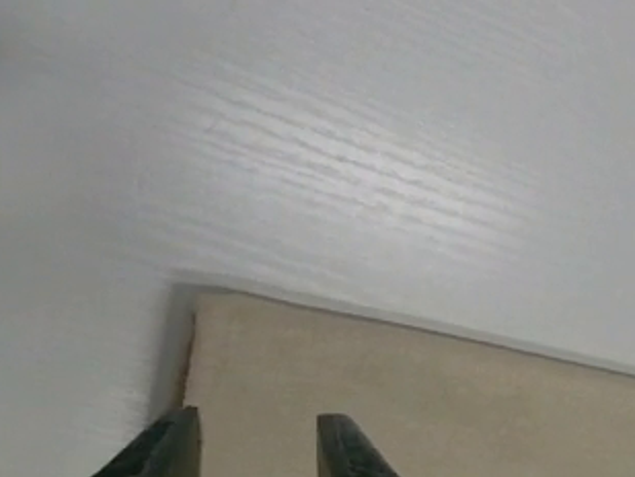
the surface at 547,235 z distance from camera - 307 millimeters.
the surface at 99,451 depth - 253 millimeters.
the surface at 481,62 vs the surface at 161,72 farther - The surface at 481,62.
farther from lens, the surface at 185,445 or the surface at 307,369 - The surface at 307,369.
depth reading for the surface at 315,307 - 274 millimeters.
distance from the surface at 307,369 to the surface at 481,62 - 118 millimeters.
